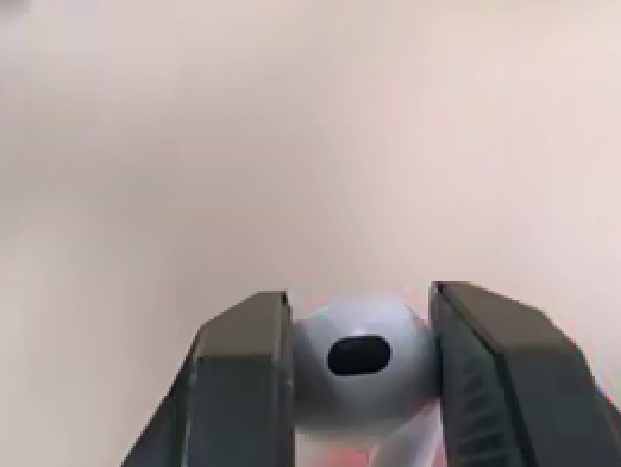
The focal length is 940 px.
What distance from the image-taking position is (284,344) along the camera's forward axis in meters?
0.081

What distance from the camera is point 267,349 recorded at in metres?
0.079

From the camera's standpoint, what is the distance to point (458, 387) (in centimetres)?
8.9

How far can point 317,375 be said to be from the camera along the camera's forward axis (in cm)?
9.6

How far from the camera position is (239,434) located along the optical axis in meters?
0.070

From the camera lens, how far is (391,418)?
9.8cm

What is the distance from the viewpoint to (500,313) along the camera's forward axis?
0.287ft

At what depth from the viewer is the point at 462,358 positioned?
0.087 metres
